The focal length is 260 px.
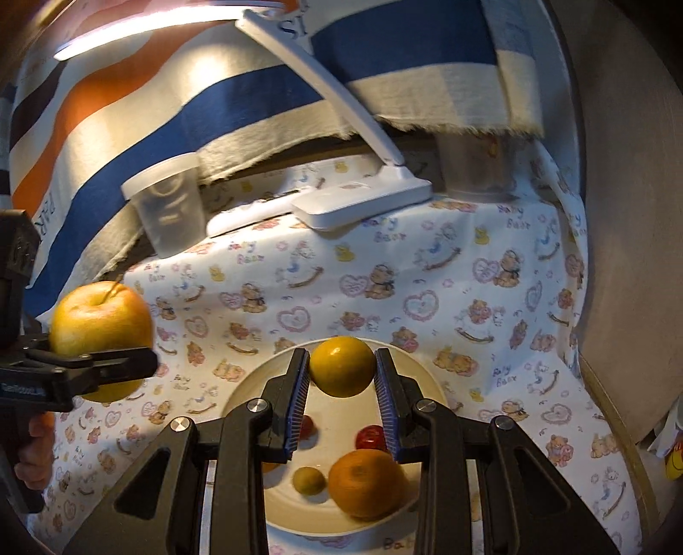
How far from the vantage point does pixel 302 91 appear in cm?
24.6

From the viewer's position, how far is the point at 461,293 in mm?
237

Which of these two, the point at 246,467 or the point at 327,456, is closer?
the point at 246,467

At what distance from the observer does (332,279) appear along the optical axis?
0.806 ft

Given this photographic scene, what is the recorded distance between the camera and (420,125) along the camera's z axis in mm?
174

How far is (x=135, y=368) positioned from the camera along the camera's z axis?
0.106m

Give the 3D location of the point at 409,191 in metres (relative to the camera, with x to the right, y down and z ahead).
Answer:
(0.061, -0.088, 0.221)

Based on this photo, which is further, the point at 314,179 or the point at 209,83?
the point at 314,179

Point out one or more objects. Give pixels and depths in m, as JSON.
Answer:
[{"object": "lemon", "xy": [342, 372], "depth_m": 0.105}]

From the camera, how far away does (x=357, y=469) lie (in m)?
0.131

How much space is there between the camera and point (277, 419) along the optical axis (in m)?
0.075

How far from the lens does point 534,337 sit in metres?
0.240

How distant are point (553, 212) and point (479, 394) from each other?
0.208 metres

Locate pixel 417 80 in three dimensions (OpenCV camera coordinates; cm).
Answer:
(5.6, -15.3, 14.1)

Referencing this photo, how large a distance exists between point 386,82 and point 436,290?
19.4 centimetres

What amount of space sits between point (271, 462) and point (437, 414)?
0.055m

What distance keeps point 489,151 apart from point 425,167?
0.361ft

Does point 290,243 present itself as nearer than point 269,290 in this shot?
Yes
